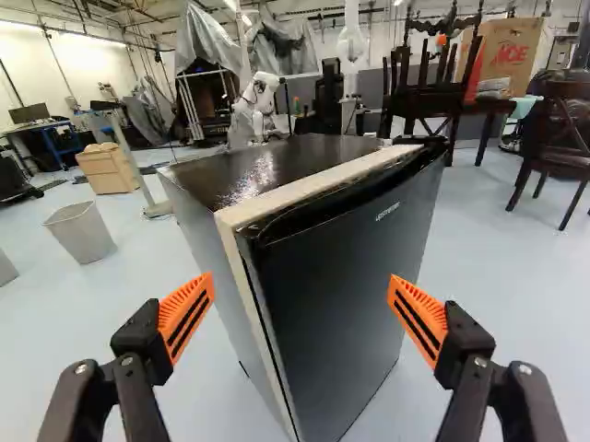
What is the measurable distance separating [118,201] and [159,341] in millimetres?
3425

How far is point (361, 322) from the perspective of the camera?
45.7 cm

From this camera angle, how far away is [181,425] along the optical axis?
715 millimetres

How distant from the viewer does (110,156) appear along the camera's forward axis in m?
2.542

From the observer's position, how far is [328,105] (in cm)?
240.4

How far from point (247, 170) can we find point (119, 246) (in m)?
1.959

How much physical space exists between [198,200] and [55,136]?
706.5 cm

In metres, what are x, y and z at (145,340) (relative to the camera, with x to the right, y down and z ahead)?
(-0.079, 0.055, 0.107)

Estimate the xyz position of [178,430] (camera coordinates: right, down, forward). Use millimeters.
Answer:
(-415, 659, 703)

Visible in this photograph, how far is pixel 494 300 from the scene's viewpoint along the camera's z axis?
1041mm

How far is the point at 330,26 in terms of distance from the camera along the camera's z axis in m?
5.983

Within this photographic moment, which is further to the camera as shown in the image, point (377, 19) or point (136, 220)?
point (377, 19)

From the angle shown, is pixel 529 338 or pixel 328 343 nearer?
pixel 328 343

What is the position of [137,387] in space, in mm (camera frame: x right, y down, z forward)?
(-70, 66, 89)

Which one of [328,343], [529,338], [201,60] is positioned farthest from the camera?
[201,60]

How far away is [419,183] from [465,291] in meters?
0.991

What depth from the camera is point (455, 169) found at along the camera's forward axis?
8.746ft

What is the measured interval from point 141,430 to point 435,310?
0.501 feet

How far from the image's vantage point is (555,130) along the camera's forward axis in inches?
57.22

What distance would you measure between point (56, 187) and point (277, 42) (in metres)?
4.367

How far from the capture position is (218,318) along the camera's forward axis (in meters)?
1.081

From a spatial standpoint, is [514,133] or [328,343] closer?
[328,343]

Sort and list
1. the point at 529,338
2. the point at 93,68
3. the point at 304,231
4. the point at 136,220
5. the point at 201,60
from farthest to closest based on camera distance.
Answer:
the point at 93,68, the point at 201,60, the point at 136,220, the point at 529,338, the point at 304,231
